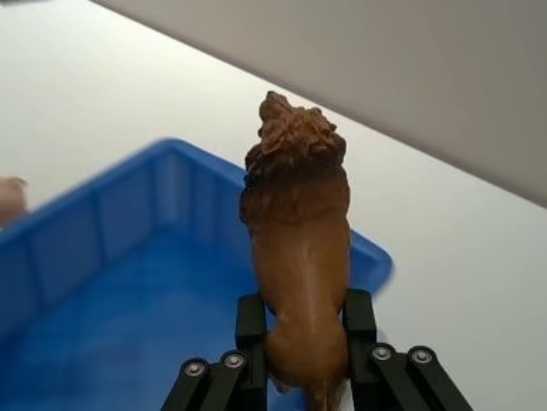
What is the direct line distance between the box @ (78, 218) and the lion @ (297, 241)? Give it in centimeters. Straight line: 21.3 cm.
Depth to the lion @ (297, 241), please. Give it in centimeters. The lion @ (297, 241) sits about 16.1 cm away.
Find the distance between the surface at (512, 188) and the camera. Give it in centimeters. The depth is 50.2 cm.
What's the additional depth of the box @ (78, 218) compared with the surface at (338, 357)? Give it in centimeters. Roughly 18.0 cm farther from the camera.
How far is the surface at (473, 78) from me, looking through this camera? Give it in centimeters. Depth: 47.4 cm.
